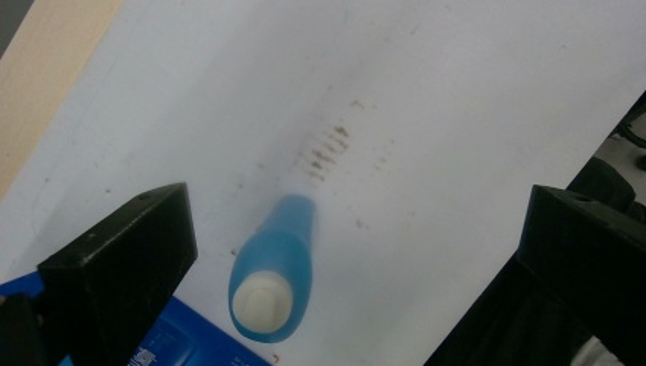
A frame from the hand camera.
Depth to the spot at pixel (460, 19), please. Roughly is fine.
0.34 meters

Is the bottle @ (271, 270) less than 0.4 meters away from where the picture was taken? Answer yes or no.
yes

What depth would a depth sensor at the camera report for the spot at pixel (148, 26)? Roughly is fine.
0.35 meters

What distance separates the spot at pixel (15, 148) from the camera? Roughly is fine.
0.36 meters

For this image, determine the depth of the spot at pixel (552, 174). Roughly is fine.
0.36 meters

